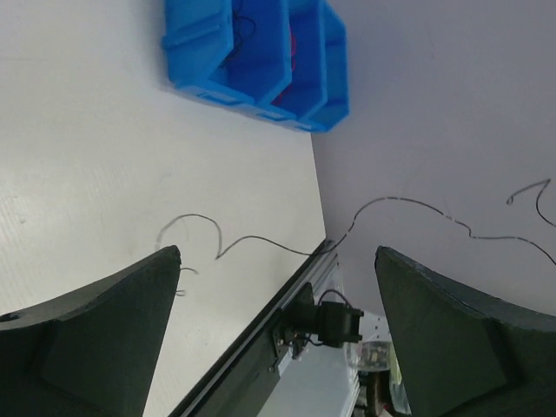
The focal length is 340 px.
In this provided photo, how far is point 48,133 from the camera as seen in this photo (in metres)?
0.32

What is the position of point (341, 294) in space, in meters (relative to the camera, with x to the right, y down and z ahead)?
(0.181, 0.234, 0.999)

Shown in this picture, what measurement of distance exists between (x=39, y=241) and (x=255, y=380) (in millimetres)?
453

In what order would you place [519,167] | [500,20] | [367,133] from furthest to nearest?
[367,133] → [519,167] → [500,20]

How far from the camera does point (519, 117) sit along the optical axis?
700 mm

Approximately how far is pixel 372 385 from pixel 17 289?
2194 mm

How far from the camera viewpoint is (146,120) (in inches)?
16.73

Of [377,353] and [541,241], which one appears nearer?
[541,241]

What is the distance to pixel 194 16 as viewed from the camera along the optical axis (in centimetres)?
41.2

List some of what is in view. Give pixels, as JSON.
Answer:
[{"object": "blue bin", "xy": [323, 104]}]

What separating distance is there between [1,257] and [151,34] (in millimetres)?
312

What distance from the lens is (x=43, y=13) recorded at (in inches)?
12.70

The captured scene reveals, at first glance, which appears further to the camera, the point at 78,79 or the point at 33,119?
the point at 78,79

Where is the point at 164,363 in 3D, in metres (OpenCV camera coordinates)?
(-0.152, 0.196, 0.445)

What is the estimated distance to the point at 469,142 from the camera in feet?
2.49

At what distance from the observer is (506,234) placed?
0.79 m

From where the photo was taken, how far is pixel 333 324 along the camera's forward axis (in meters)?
0.67

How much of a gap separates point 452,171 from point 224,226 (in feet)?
1.83
